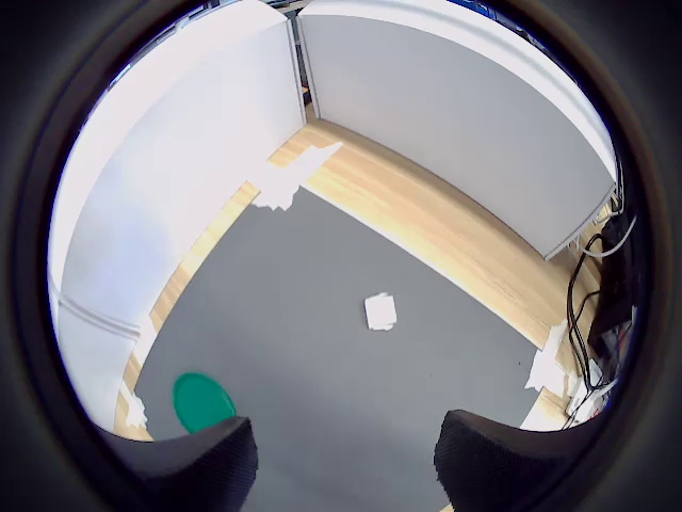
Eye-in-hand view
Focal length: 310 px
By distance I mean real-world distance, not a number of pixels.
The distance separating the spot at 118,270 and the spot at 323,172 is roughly 25.8 cm.
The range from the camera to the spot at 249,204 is 31.5 cm.
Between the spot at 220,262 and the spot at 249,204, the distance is 7.3 cm.
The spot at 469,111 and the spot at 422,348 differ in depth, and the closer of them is the spot at 469,111.
